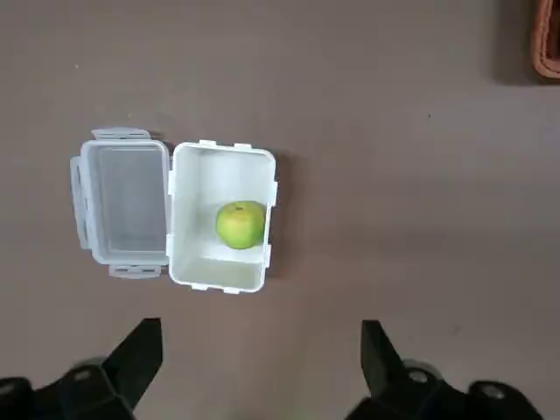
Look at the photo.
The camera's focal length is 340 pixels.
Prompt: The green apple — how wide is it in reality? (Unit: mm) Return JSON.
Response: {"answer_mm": 74}

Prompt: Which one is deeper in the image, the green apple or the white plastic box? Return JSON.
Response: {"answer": "white plastic box"}

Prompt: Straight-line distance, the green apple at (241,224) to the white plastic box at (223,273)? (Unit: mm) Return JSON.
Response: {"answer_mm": 121}

